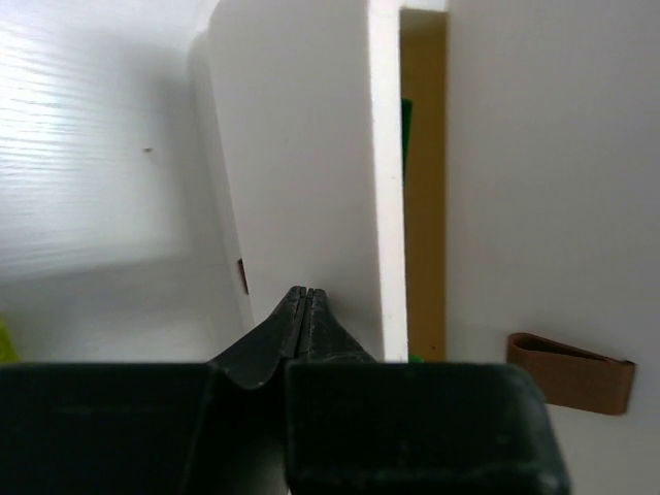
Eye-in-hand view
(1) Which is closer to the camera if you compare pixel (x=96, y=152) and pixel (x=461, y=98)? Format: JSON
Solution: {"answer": "pixel (x=461, y=98)"}
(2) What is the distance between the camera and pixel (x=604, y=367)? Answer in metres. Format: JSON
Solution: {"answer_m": 0.125}
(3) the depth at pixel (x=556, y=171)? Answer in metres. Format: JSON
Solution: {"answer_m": 0.119}
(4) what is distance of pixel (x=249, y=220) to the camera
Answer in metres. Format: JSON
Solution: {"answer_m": 0.168}
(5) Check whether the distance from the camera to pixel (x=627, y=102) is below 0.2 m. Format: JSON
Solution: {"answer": true}
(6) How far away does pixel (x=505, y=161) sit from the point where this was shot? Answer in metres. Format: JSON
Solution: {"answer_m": 0.128}
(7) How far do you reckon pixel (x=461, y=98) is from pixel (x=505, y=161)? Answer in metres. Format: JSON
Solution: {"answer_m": 0.025}
